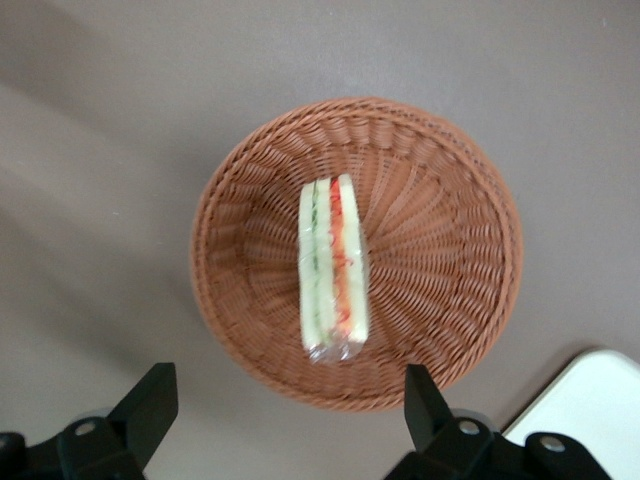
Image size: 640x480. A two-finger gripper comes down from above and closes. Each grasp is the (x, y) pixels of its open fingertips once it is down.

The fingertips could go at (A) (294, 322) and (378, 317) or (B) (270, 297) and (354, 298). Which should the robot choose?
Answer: A

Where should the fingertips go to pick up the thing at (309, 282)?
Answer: [[278, 287], [388, 274]]

